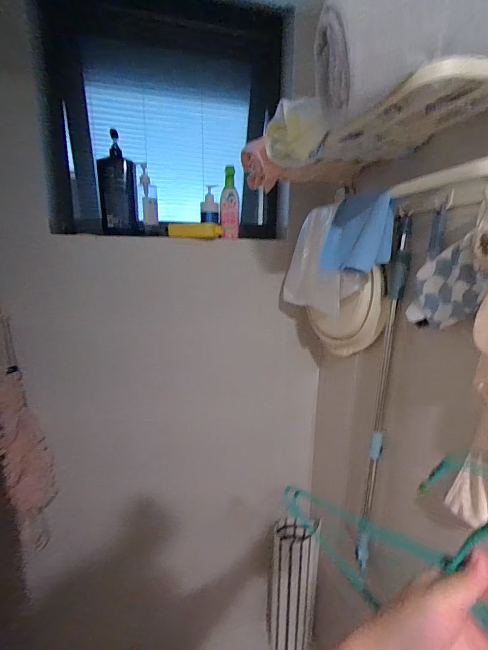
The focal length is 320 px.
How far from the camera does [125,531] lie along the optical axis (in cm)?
129.2

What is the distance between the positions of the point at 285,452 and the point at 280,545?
0.336 m

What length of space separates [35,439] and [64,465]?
13.3 cm

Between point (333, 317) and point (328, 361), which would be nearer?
point (333, 317)

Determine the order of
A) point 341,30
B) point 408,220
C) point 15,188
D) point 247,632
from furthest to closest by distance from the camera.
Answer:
point 247,632, point 15,188, point 408,220, point 341,30

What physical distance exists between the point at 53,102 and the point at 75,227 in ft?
1.275

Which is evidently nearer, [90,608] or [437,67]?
[437,67]

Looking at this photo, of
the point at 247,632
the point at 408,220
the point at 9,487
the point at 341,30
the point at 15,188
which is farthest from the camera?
the point at 247,632

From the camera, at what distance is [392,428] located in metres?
0.809

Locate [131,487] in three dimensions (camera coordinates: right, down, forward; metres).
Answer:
(-0.445, 0.646, 1.257)

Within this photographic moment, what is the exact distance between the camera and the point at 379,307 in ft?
2.620

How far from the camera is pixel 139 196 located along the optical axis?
988 mm

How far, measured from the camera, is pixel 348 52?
38.0 centimetres

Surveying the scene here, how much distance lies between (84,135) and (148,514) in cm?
146.1

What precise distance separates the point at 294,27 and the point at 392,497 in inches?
53.86

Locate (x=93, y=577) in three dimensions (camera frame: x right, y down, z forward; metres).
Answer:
(-0.590, 0.989, 1.235)

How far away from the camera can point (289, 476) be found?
136.7 cm

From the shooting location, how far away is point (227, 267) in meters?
1.070

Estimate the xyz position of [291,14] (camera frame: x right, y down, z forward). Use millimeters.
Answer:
(143, -932, 947)

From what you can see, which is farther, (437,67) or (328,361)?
(328,361)

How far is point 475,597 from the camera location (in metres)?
0.257

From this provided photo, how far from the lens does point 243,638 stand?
1337 mm

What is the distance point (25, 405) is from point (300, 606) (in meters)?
1.225
